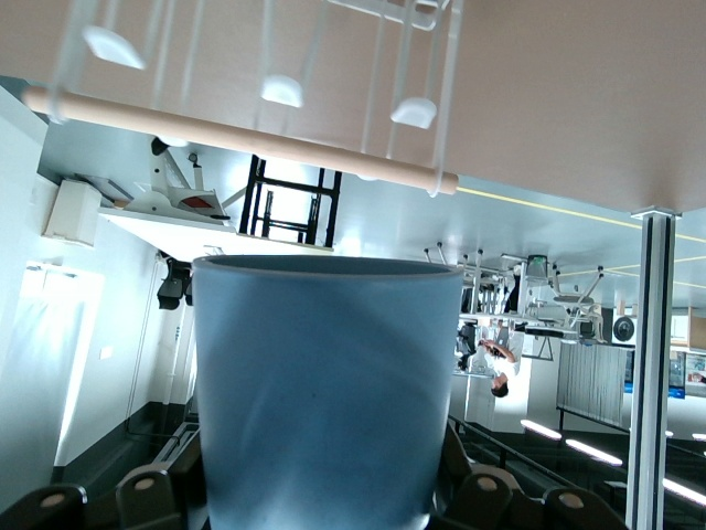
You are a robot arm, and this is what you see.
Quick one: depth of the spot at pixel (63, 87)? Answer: It's 23.6 centimeters away.
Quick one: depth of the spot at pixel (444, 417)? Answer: It's 11.4 centimeters away.
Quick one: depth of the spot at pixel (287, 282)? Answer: It's 8.8 centimeters away.
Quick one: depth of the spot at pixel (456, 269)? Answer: It's 11.6 centimeters away.
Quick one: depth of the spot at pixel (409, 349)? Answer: It's 9.7 centimeters away.
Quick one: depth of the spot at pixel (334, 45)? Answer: It's 41.1 centimeters away.
